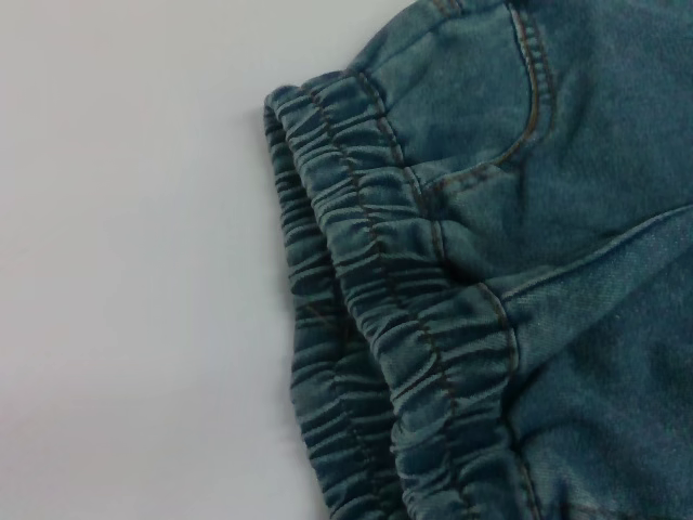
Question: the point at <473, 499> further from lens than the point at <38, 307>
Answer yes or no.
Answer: No.

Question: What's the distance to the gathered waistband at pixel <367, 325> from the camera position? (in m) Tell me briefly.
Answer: 0.229 meters.

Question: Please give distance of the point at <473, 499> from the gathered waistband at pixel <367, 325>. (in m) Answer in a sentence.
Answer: I get 0.066 meters.

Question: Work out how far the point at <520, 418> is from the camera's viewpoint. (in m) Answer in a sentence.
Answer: It's about 0.230 meters away.

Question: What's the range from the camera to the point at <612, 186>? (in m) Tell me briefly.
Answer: Estimated at 0.266 meters.

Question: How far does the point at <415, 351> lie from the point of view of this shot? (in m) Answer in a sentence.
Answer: It's roughly 0.220 meters from the lens.

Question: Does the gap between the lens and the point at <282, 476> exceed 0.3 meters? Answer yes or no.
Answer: No.

